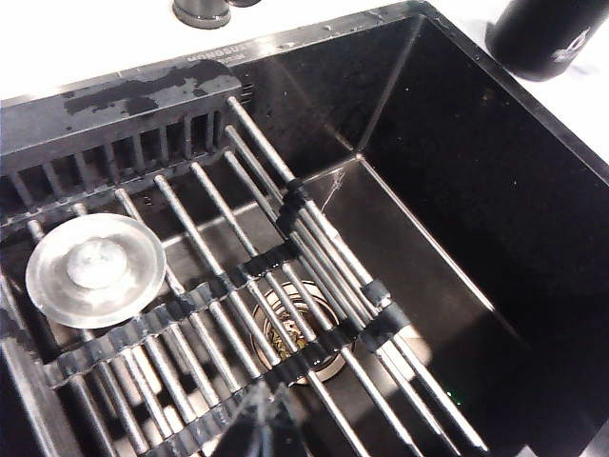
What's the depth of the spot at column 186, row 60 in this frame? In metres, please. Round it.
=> 0.34
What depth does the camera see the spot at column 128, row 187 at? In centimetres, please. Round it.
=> 35
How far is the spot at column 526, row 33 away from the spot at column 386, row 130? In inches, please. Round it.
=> 7
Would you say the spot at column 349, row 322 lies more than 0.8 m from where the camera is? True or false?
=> false
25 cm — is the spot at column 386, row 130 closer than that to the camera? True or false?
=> false
